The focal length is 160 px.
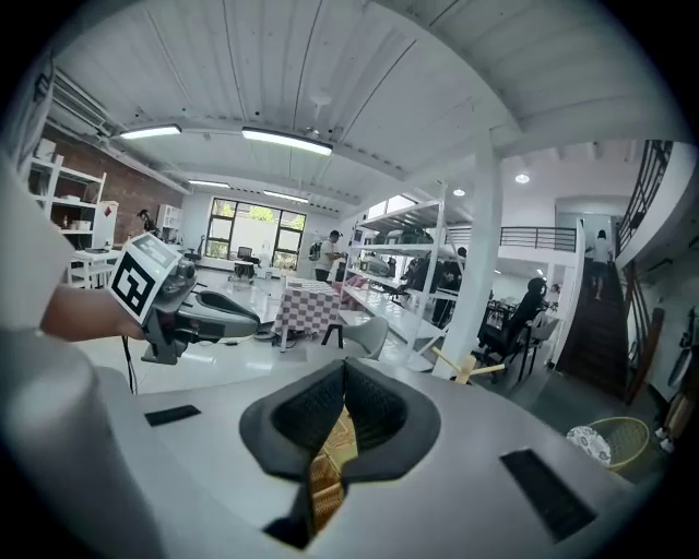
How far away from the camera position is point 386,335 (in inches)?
42.41

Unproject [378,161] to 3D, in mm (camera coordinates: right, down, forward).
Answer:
(481, -1860, 2323)

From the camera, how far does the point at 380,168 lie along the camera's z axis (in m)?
2.37

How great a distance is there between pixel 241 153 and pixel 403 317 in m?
3.99

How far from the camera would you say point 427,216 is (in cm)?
172.3

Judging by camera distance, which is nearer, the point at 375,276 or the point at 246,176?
the point at 375,276

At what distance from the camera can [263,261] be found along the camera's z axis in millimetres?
4961

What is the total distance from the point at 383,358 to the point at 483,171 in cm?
229.6

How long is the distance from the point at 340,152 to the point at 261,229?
12.178 ft

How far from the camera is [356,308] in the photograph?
370.7 cm

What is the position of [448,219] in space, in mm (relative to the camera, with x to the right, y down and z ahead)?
(1151, -652, 1683)

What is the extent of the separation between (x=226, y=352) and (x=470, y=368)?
2.04 metres

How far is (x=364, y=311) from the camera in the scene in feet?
11.35

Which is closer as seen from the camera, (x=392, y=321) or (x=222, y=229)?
(x=392, y=321)

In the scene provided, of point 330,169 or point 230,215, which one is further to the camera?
point 230,215

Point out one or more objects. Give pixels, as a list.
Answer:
- panelled ceiling [272,67]
- staircase [599,317]
- railed gallery [535,235]

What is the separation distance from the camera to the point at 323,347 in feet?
4.22

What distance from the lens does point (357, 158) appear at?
2.21 meters
